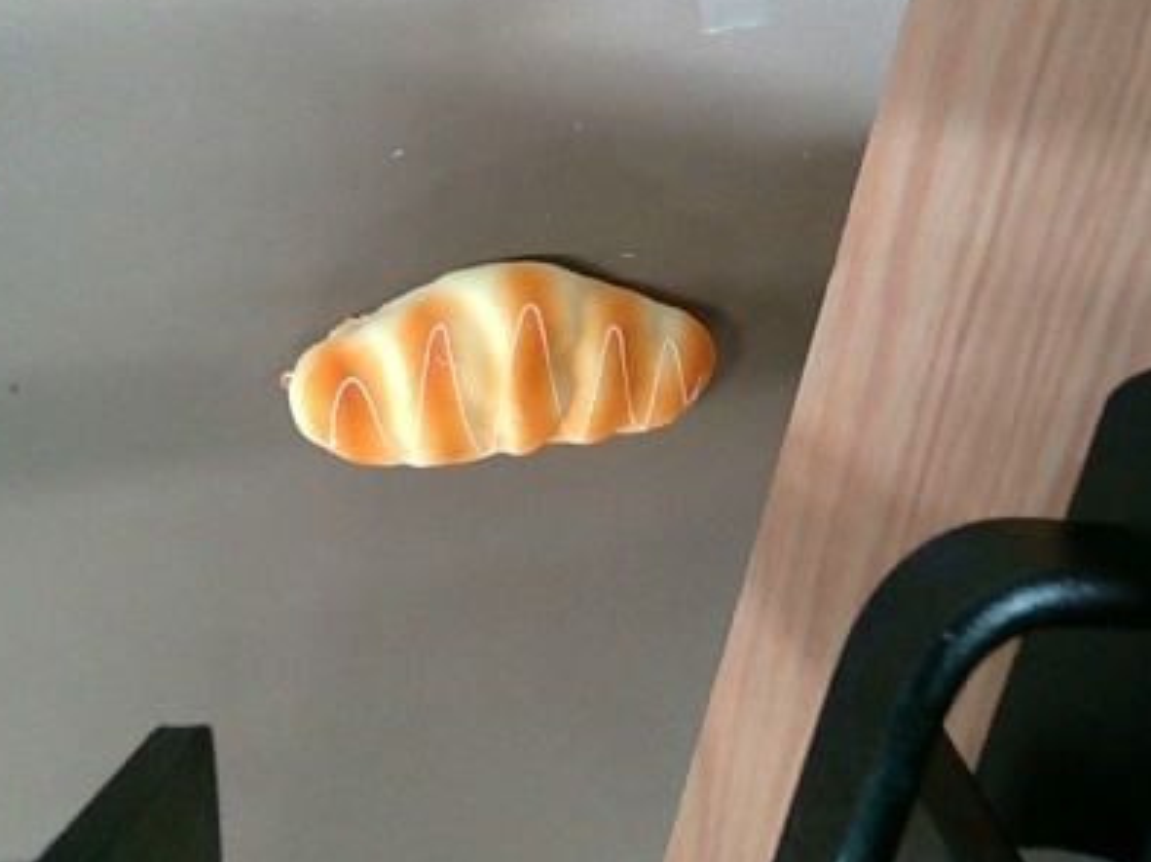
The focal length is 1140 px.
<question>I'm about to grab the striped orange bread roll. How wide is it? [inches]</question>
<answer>about 2.4 inches</answer>
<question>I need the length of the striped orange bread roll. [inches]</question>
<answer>about 5.3 inches</answer>
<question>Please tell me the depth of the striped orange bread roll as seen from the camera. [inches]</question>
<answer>about 13.6 inches</answer>
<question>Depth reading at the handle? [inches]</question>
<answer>about 4.8 inches</answer>
